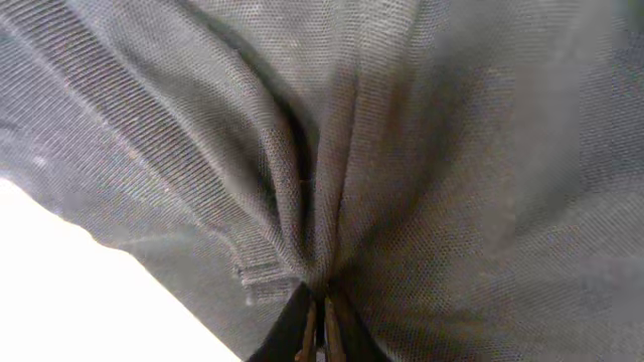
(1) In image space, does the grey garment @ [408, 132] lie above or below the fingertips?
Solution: Above.
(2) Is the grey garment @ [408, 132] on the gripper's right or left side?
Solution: Right.
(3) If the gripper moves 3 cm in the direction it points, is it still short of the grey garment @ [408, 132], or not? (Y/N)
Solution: N.
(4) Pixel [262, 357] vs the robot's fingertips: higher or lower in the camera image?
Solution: Lower.
